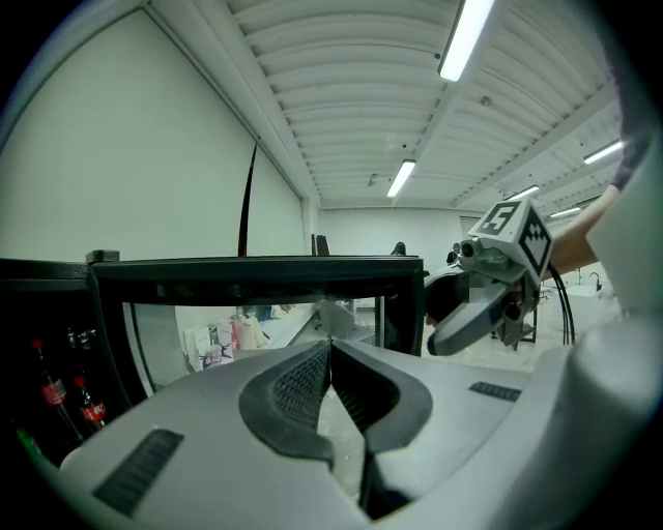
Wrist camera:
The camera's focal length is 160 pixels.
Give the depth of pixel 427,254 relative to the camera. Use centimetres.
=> around 374 centimetres
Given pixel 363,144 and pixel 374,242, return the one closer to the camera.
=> pixel 363,144
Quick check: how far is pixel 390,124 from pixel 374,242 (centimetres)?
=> around 268 centimetres
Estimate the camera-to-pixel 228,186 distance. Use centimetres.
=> around 114 centimetres
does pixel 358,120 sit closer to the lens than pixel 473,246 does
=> no
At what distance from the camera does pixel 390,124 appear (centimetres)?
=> around 157 centimetres
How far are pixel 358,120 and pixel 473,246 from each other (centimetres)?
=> around 230 centimetres
